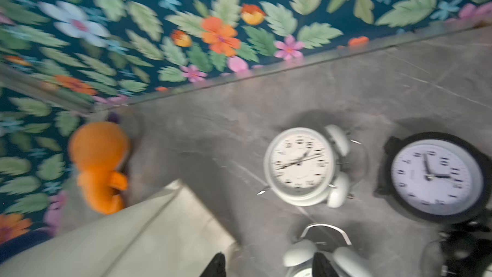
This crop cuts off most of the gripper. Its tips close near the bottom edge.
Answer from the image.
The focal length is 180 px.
fingertips to the white bell clock at <300, 165>, forward component along the approach axis only?
A) 9.3 cm
B) 17.6 cm
C) 4.9 cm
D) 33.2 cm
B
Operator check: the white bell clock at <300, 165> left or right of TCP?
A) right
B) left
A
